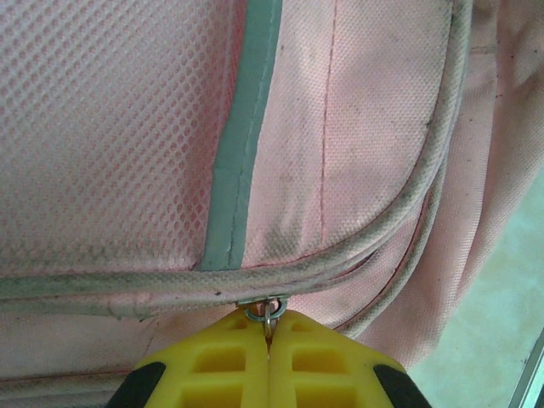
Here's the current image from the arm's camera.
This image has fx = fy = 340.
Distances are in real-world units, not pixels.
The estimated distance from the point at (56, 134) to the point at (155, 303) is 4 cm.
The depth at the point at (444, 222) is 12 cm.
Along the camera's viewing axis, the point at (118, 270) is 7 cm out.
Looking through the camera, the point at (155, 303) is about 7 cm away.
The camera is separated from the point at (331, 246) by 9 cm.
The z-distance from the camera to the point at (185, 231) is 8 cm.
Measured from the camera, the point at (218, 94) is 8 cm away.
